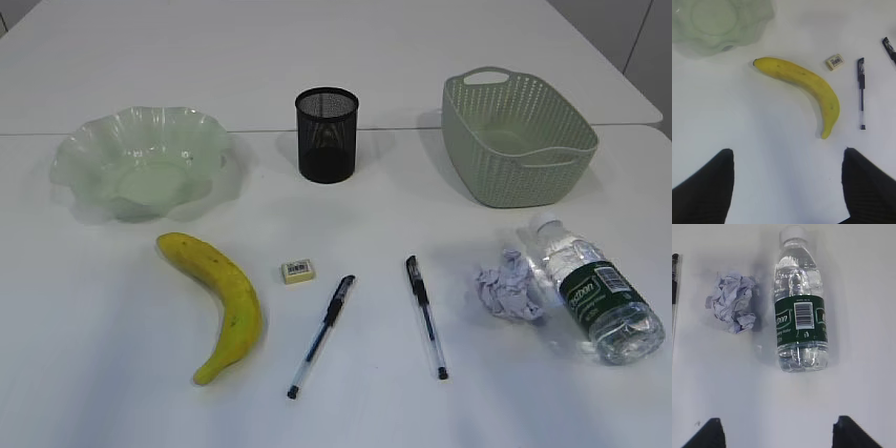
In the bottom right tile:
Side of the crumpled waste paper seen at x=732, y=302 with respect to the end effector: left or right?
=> Confirmed: left.
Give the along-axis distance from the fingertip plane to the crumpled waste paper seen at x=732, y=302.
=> The crumpled waste paper seen at x=732, y=302 is 24.7 centimetres ahead.
